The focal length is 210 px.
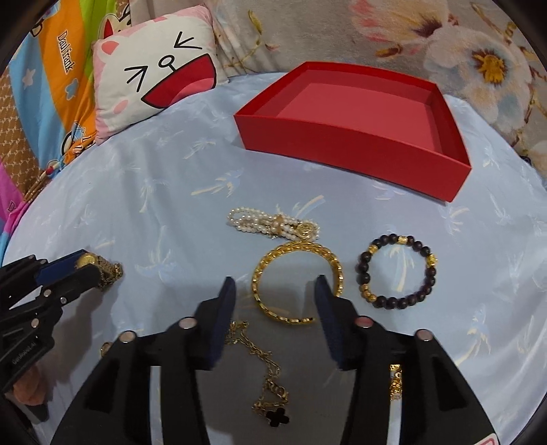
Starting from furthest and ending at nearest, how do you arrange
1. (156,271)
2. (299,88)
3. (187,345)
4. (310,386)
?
(299,88) > (156,271) > (310,386) > (187,345)

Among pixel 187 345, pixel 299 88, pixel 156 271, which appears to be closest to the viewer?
pixel 187 345

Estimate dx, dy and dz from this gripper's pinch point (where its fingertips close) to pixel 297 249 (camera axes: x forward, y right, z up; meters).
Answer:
(0.019, 0.015, 0.023)

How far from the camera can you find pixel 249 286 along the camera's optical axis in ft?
0.44

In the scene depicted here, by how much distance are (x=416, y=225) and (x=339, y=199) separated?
7.4 centimetres

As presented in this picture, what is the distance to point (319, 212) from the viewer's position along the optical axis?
0.17 meters

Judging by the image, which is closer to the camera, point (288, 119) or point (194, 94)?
point (288, 119)

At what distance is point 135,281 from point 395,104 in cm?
40.9

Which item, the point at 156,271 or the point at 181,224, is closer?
the point at 156,271

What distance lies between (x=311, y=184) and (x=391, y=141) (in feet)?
0.27

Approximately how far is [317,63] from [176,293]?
1.347ft

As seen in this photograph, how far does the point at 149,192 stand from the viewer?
0.20m

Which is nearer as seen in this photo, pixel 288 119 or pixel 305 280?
pixel 305 280

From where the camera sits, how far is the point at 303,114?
26.7 centimetres

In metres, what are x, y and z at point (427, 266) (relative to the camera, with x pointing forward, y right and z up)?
(0.129, 0.117, -0.027)

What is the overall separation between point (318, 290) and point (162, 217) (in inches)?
6.05

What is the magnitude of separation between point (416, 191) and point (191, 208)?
0.22 m

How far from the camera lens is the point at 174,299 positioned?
131 millimetres

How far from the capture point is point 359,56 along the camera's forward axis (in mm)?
281

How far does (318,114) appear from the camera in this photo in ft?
0.86

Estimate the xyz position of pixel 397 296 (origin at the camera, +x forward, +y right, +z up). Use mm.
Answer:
(120, 83, -45)

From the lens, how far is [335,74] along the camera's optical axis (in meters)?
0.30

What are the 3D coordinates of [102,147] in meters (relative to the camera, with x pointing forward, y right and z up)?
(0.342, -0.400, 0.194)

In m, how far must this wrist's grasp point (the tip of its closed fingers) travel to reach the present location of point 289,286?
0.01

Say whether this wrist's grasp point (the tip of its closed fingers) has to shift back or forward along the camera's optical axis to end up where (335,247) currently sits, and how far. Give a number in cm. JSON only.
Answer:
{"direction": "forward", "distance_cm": 1.9}

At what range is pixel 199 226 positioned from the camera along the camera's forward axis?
0.17m

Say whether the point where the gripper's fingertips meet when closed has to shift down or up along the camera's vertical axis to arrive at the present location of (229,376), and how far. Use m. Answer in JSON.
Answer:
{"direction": "down", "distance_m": 0.049}
